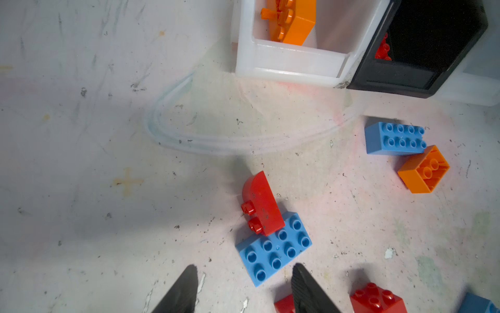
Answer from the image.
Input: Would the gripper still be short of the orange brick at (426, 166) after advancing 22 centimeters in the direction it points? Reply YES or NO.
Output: NO
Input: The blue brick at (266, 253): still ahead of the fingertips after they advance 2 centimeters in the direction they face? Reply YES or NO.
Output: YES
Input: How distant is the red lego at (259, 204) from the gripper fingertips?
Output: approximately 5.6 centimeters
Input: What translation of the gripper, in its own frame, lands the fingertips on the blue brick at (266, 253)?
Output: 1.9 centimeters right / 4.5 centimeters down / 4.3 centimeters forward
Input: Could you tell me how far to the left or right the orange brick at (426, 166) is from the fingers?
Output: 21.8 centimeters right
